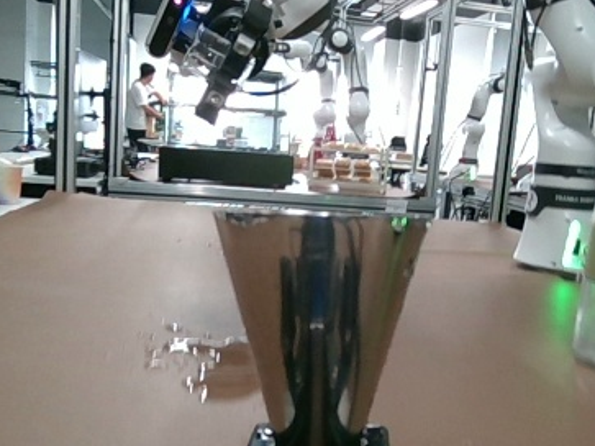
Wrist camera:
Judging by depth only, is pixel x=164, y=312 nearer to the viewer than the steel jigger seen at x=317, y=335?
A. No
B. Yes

A

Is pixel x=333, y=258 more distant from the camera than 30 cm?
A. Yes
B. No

B

